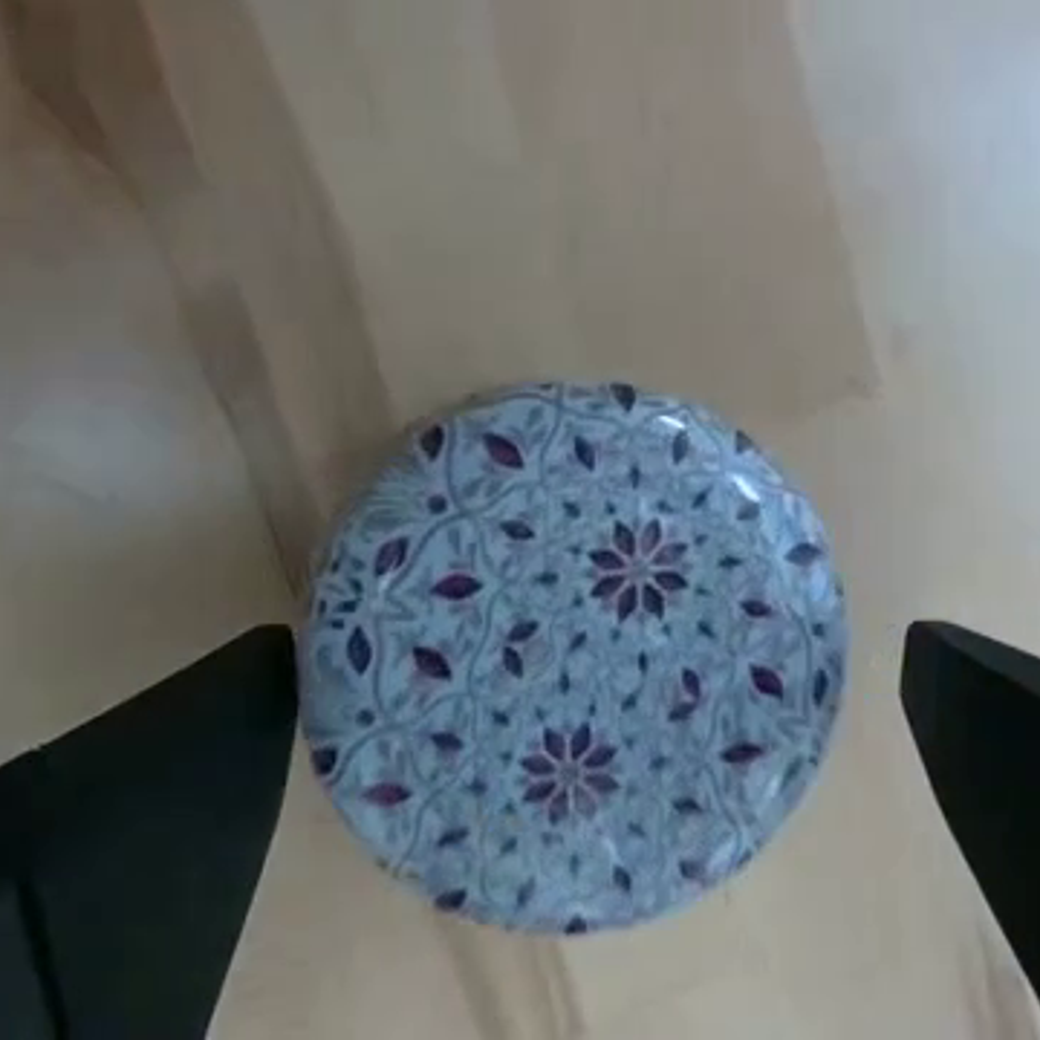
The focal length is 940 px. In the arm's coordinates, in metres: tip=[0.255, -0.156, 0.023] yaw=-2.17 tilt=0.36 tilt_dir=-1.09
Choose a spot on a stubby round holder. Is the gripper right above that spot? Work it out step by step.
Stubby round holder: pixel (576, 657)
Where the gripper would land: (628, 675)
Offset right in the image ≈ -0.007 m
Offset up in the image ≈ 0.004 m
Image right, in the arm's axes = (cos(yaw), sin(yaw)) = (cos(-2.17), sin(-2.17)) = (-0.564, -0.826)
Image up, in the arm's axes = (-sin(yaw), cos(yaw)) = (0.826, -0.564)
Move = offset right × image right + offset up × image up = -0.007 × (-0.564, -0.826) + 0.004 × (0.826, -0.564) = (0.007, 0.004) m
Target = tip + move = (0.255, -0.156) + (0.007, 0.004) = (0.262, -0.152) m
Length of the move = √(0.007² + 0.004²) = 0.008 m
Lined up (within 0.02 m)? 0.008 < 0.02, so yes
